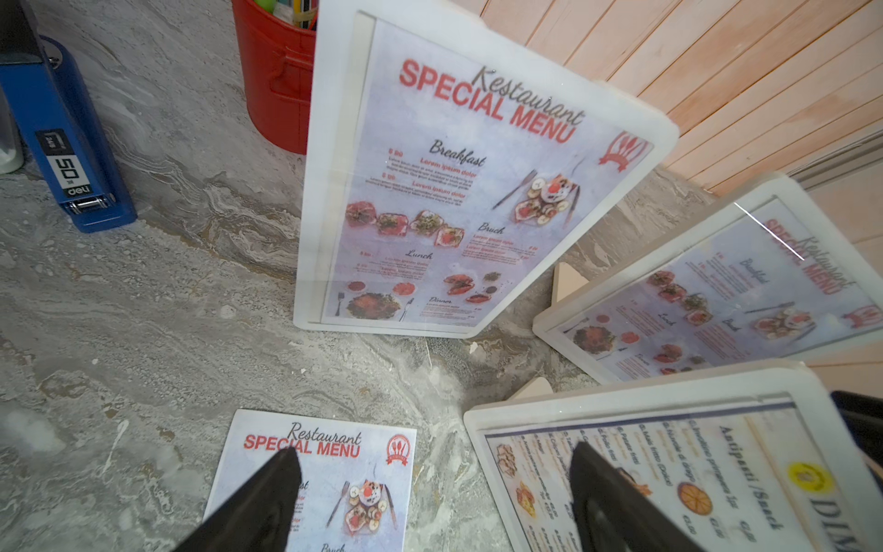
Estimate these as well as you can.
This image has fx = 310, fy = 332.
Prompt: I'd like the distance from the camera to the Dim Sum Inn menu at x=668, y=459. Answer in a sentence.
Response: Measured from the camera, the Dim Sum Inn menu at x=668, y=459 is 16.6cm away.

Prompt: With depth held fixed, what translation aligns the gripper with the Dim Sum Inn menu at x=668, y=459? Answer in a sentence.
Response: The horizontal and vertical correction to target the Dim Sum Inn menu at x=668, y=459 is 12.6cm to the right and 6.6cm down.

